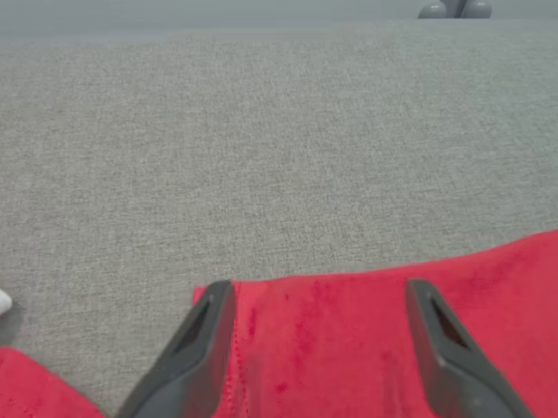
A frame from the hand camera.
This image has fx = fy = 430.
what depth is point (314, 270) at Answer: The camera is 17.8 cm from point (314, 270).
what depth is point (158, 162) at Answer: The camera is 22.2 cm from point (158, 162).
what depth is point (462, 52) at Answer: The camera is 29.5 cm from point (462, 52).
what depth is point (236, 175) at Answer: The camera is 21.5 cm from point (236, 175).
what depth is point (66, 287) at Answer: The camera is 17.9 cm from point (66, 287).
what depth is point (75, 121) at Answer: The camera is 24.7 cm from point (75, 121).
